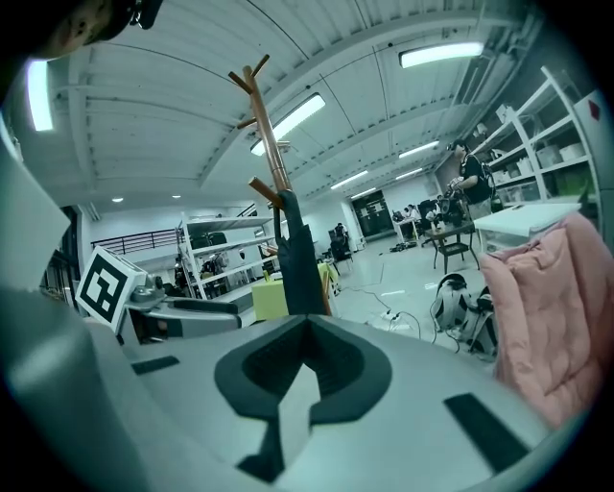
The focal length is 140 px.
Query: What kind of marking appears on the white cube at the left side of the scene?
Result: A black-and-white square fiducial marker
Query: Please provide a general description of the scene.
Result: The photo shows a large indoor workspace with a white ceiling, strip lights and white shelving units. A wooden coat stand with a dark item hanging on it rises near the centre, and a pink padded item is at the right. Several people are visible in the background, including one standing near the shelves on the right.
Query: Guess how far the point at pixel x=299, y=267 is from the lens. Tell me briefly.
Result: 0.7 ft from the camera.
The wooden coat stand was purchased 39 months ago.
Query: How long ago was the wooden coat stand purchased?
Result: 39 months ago
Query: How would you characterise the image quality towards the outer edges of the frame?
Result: The edges are dark and strongly distorted, as is typical of a wide-angle fisheye lens.
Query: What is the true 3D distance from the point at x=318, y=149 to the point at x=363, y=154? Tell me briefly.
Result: The distance is about 4.6 ft.
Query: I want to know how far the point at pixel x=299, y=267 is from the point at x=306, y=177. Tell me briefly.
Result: It's about 13.3 ft.
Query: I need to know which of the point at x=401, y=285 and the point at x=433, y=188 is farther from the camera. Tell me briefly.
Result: I'd go with the point at x=433, y=188.
